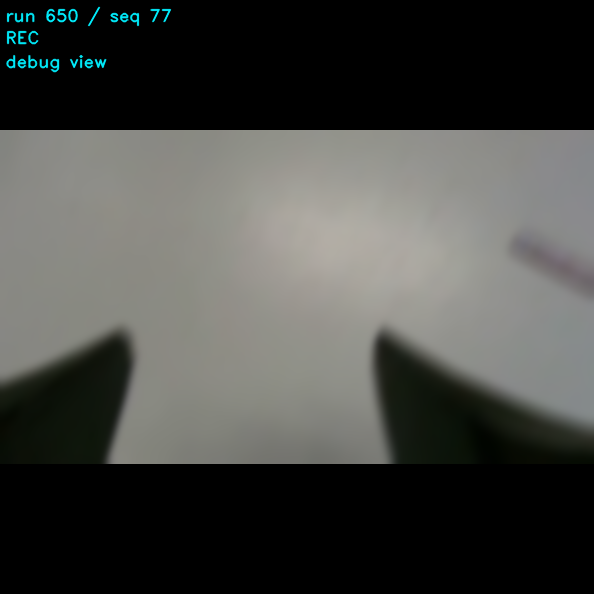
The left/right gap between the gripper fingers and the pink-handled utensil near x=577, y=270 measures 0.207 meters right.
